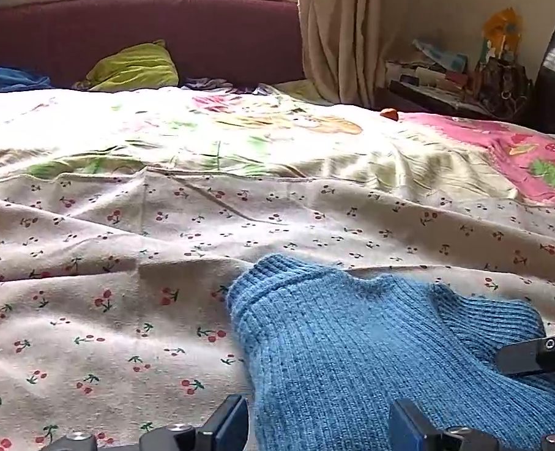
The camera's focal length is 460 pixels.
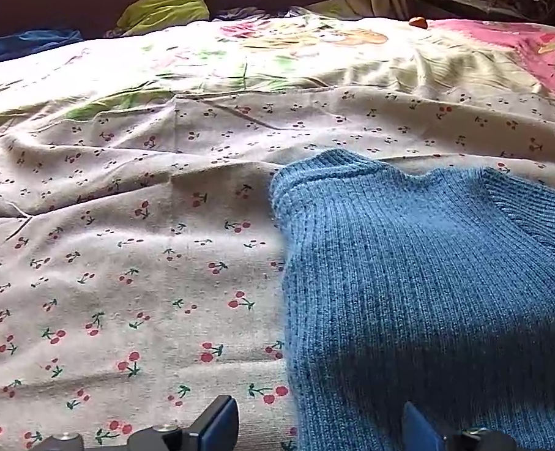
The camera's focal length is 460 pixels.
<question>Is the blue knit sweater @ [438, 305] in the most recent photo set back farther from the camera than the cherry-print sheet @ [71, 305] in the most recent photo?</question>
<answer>no</answer>
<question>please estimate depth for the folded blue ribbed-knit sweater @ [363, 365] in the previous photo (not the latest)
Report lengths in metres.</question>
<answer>It's 0.193 metres away.</answer>
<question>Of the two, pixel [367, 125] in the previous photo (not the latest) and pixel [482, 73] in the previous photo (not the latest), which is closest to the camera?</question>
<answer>It's pixel [367, 125] in the previous photo (not the latest).</answer>
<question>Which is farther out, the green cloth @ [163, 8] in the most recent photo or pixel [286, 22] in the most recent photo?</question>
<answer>The green cloth @ [163, 8] in the most recent photo sits farther back.</answer>
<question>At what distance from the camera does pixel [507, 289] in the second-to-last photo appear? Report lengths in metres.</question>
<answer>Depth: 0.350 metres.</answer>
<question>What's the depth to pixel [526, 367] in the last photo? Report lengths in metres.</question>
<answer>About 0.169 metres from the camera.</answer>
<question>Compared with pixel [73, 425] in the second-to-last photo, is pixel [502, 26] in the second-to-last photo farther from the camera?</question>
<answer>yes</answer>
